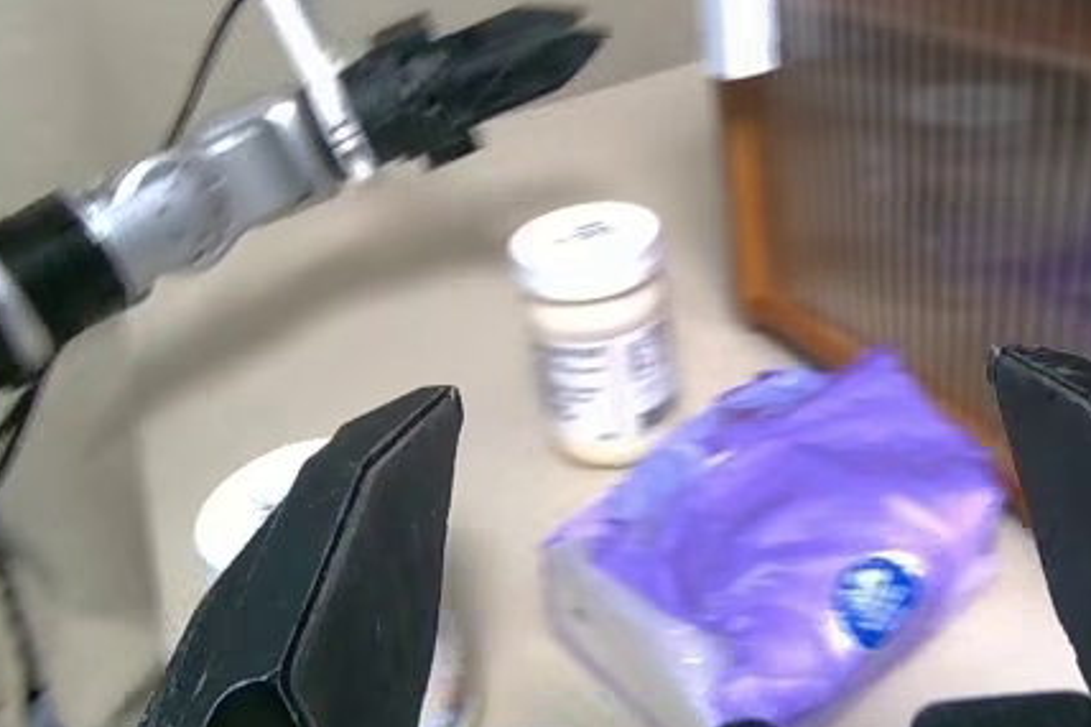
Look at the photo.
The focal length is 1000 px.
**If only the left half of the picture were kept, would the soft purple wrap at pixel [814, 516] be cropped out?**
yes

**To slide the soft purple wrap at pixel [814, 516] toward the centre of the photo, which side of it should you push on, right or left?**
right

